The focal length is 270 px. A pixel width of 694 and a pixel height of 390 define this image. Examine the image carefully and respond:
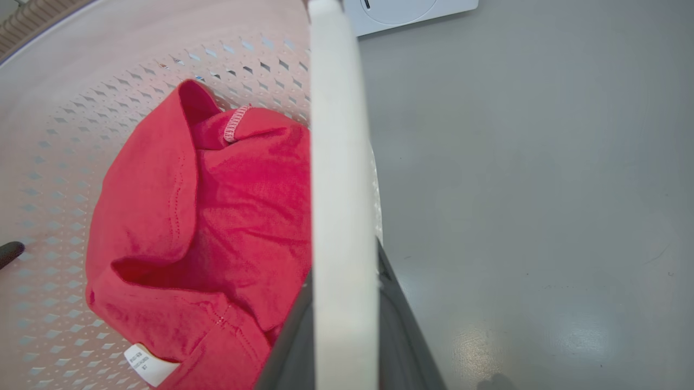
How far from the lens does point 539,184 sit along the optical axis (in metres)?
0.272
